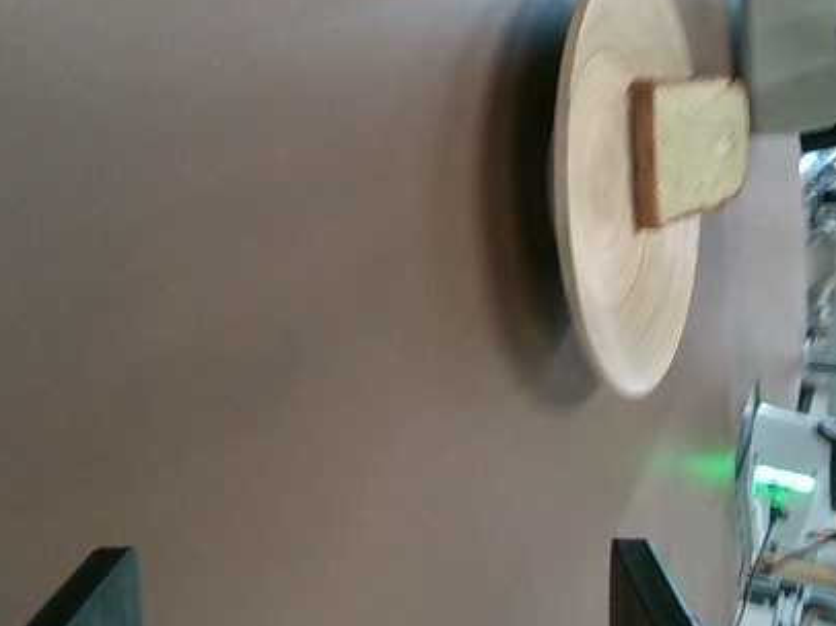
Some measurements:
Prompt: if the hand moves 20 cm straight ahead, does it still fall short of the plate at column 608, row 248
Response: Yes

Prompt: pointing at the plate at column 608, row 248: required horizontal and vertical move
Answer in cm. A rough figure will do. Positive means right and up.
Response: 14, 3

